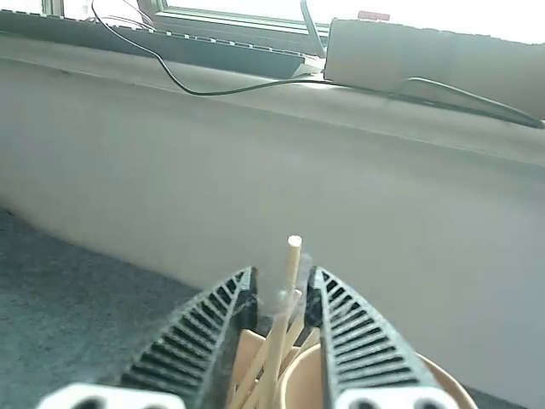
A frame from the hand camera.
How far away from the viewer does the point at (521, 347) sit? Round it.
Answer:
~36 cm
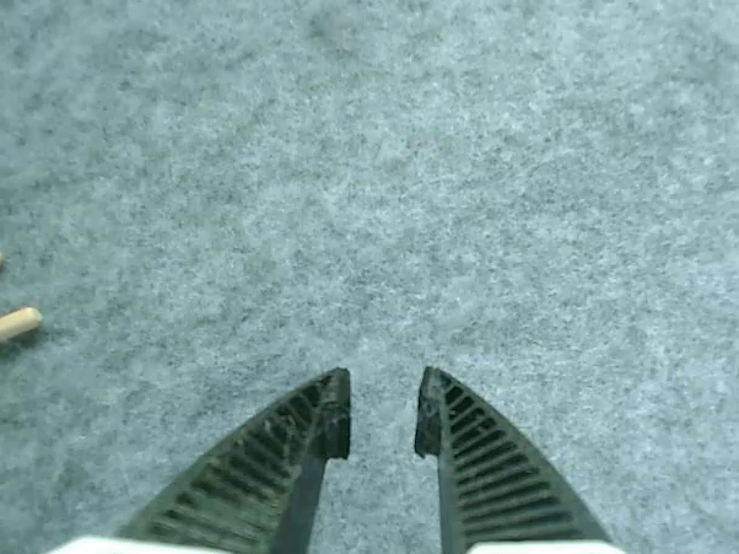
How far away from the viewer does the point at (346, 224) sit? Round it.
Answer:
~16 cm
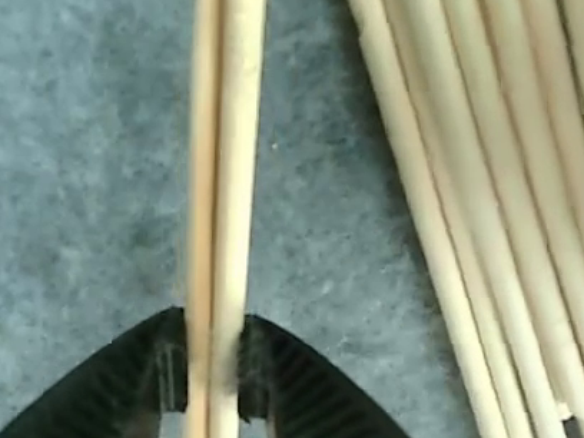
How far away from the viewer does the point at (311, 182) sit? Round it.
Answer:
~13 cm
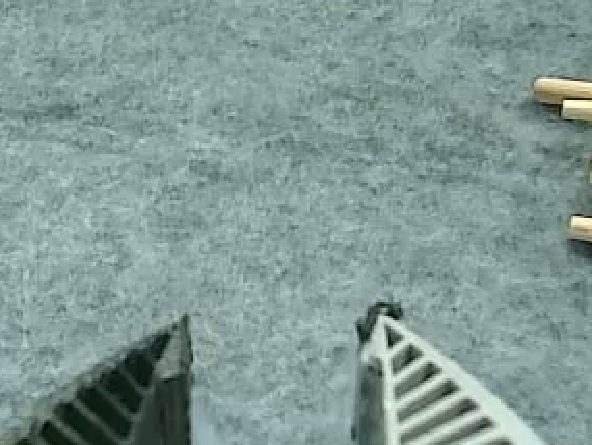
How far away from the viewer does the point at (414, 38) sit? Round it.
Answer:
~22 cm
